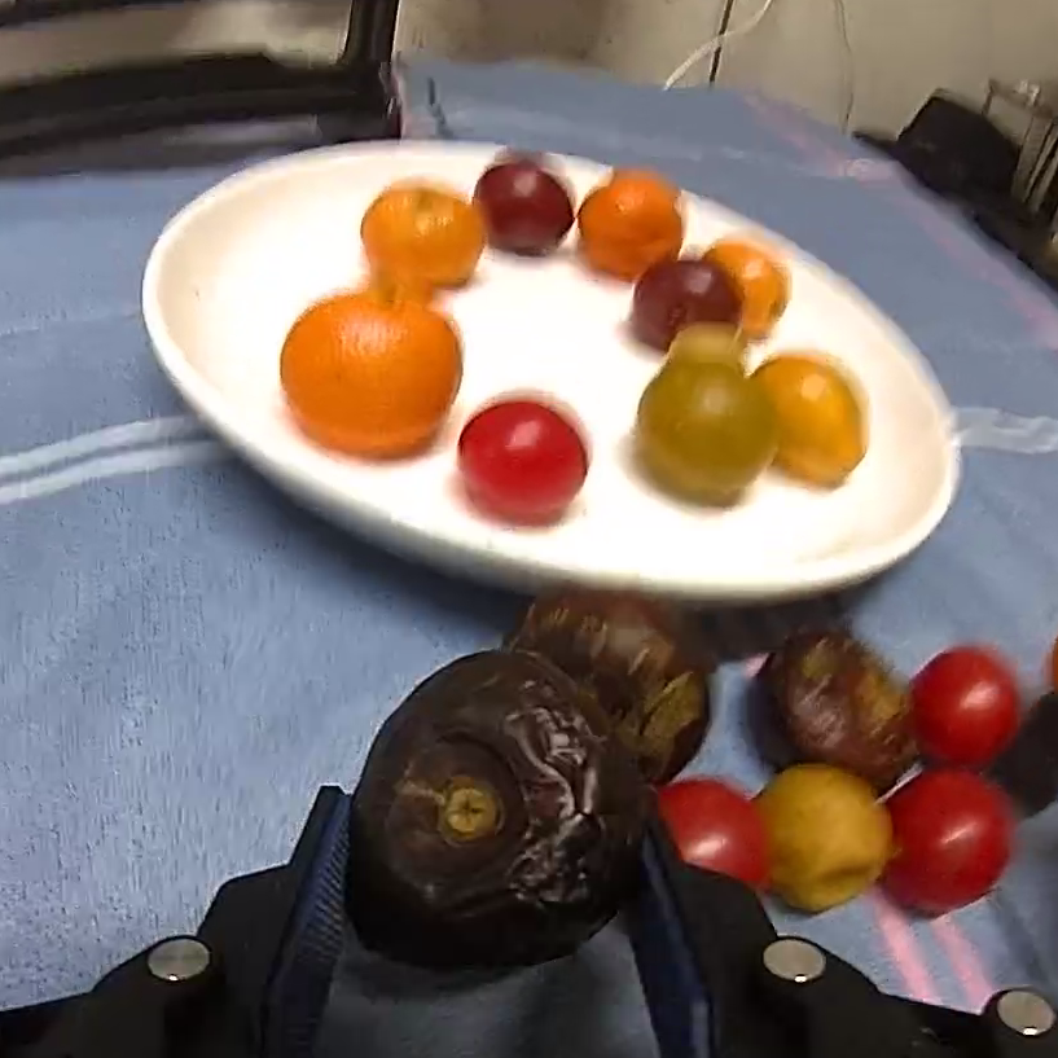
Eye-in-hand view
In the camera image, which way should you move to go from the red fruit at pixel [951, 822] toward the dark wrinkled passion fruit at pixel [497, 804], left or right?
left
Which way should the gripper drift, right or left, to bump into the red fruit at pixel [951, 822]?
right
